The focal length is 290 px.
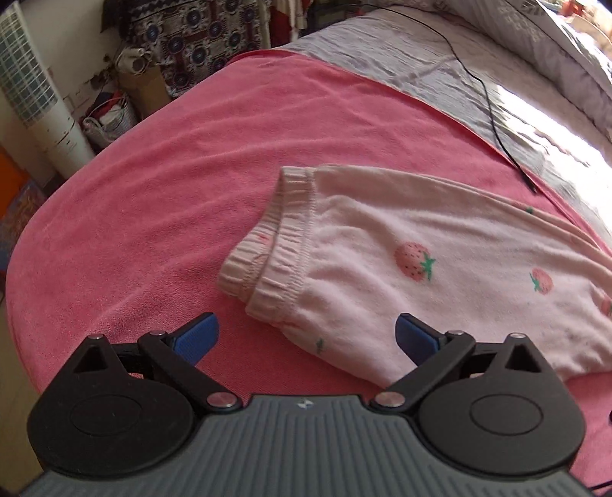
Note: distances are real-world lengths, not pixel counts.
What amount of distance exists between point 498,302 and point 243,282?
161 millimetres

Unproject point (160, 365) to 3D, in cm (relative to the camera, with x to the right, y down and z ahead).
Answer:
(-4.4, 3.5, 7.2)

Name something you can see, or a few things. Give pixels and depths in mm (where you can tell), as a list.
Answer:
- pink towel (153, 191): 233 mm
- white tower fan (42, 107)
- black cable (490, 115)
- ribbed waistband (279, 245): 169 mm

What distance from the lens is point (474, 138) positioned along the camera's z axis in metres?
0.218

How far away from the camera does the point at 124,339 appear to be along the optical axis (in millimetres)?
177

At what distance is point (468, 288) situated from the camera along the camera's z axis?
0.501 feet

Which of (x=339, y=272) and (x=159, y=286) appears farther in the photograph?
(x=159, y=286)

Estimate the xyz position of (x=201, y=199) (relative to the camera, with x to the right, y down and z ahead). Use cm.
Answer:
(-8.8, -4.0, 22.3)

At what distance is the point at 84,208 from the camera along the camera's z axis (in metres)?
0.234

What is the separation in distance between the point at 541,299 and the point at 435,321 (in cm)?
9.1

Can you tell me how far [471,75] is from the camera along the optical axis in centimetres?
26.1

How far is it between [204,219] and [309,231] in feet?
0.300

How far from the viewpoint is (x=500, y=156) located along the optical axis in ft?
0.674

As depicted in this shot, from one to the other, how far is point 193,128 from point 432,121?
0.240 m

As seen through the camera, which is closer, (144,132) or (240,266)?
(240,266)

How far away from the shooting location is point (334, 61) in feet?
0.971

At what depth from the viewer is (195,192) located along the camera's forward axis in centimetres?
22.8

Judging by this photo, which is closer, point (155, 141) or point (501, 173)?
point (501, 173)
